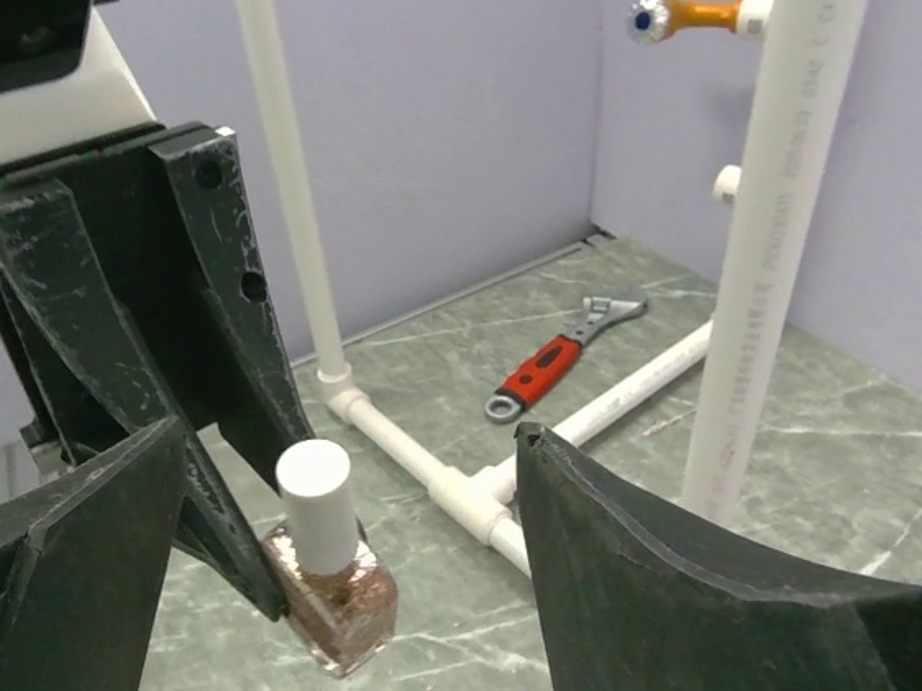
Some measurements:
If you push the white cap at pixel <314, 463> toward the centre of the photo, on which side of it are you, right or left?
left
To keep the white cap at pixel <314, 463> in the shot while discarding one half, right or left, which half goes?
right
